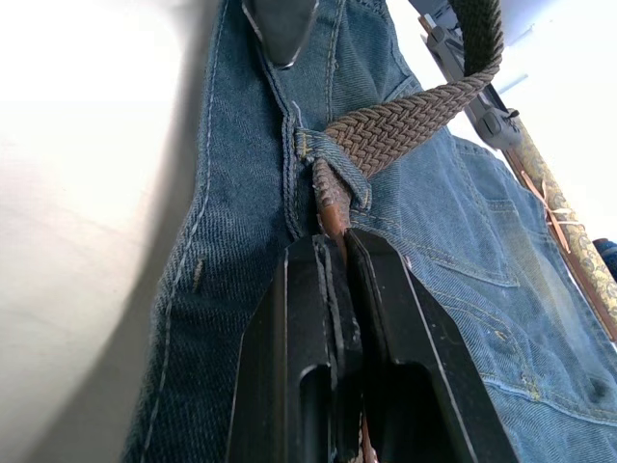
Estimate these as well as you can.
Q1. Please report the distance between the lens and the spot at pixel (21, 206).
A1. The spot at pixel (21, 206) sits about 8.7 centimetres away.

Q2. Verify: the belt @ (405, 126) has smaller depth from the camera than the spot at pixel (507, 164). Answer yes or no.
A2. Yes.

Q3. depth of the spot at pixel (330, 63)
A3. It's about 17.1 centimetres away.

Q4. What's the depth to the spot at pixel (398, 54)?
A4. It's about 21.4 centimetres away.

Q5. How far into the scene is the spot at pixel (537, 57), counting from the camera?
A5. Its depth is about 69.2 centimetres.

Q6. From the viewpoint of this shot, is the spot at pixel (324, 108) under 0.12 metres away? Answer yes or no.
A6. No.

